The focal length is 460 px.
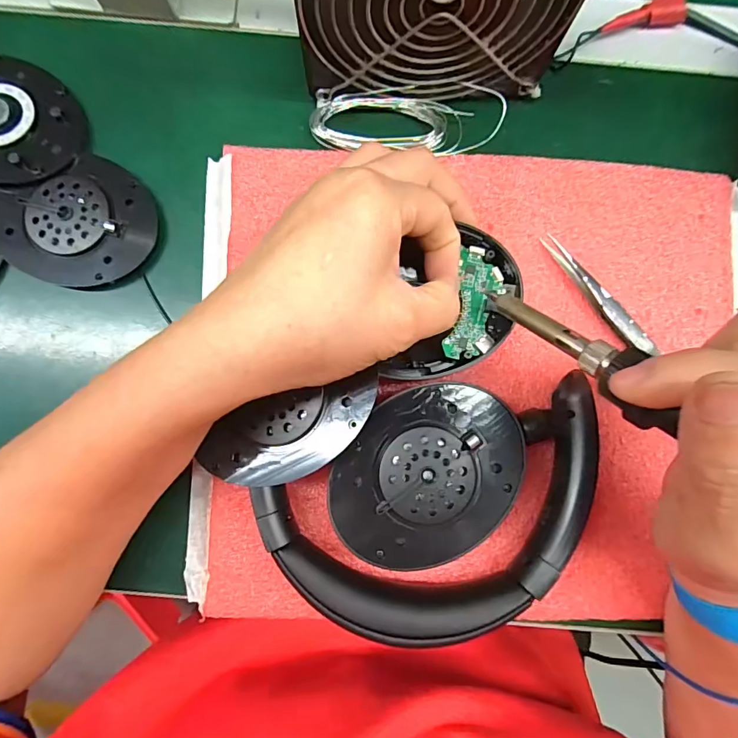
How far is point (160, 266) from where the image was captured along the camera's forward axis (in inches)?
9.41

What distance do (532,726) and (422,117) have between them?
0.30 m

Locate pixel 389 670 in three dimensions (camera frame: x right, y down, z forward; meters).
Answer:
(0.011, 0.155, 0.236)

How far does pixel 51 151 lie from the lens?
235 millimetres

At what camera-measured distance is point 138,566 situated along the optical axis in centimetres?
22.1

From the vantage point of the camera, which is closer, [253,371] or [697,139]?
[253,371]

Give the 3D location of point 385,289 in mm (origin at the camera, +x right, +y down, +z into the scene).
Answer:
(6, -28, 161)

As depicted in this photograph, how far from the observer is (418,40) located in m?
0.20

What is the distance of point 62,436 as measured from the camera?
15.5 centimetres

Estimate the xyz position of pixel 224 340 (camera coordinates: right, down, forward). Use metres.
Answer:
(-0.047, -0.009, 0.149)

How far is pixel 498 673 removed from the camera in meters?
0.27

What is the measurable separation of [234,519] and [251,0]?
0.28 m

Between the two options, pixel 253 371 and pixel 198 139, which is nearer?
pixel 253 371

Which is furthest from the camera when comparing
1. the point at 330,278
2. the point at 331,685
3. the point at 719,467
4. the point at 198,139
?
the point at 198,139

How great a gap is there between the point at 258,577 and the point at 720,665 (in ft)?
0.66

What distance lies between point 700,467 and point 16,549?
0.704ft

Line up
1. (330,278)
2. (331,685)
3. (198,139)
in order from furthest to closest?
(198,139), (331,685), (330,278)

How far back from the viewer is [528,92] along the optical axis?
0.24m

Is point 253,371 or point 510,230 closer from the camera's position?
point 253,371

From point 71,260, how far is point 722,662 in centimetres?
34.4

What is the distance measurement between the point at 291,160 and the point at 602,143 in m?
0.17

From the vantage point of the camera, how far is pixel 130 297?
0.24m

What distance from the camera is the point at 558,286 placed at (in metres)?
0.24
